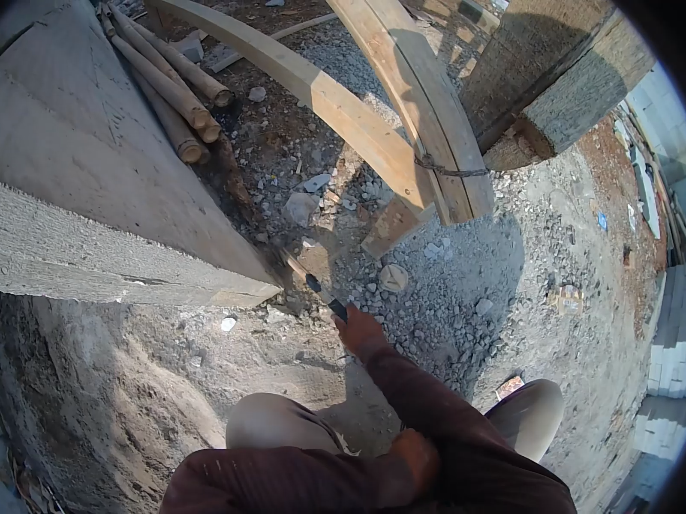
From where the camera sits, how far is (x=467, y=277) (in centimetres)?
69.6

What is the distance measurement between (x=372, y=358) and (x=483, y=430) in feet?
0.804

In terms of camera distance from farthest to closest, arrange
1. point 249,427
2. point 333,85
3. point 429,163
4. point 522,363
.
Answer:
point 522,363, point 333,85, point 249,427, point 429,163

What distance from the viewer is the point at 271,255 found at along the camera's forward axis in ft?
2.168

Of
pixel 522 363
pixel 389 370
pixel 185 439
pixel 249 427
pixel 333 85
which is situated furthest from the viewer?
pixel 522 363

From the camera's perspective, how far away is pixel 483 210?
20.6cm

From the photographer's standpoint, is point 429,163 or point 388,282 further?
point 388,282

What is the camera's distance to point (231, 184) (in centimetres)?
62.5

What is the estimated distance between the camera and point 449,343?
66.5 centimetres

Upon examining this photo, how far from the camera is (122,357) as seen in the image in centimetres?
52.3

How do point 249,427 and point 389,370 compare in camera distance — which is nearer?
point 249,427

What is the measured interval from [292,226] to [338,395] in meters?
0.449

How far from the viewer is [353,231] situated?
69.0 centimetres

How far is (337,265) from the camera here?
0.676m

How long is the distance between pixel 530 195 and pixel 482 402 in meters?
0.711

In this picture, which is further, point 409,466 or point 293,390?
point 293,390

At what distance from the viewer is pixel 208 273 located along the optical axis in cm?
26.5

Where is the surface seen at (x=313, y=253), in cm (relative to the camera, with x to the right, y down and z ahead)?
(-7.5, -0.8, 68.1)

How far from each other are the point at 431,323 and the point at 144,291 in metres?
0.655

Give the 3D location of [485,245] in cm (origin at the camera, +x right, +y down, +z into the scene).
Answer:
(43.1, -4.1, 71.3)

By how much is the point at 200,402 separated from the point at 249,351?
0.687ft

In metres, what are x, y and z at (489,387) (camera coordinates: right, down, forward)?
(0.454, 0.377, 0.633)

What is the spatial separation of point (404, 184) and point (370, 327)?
0.952 ft
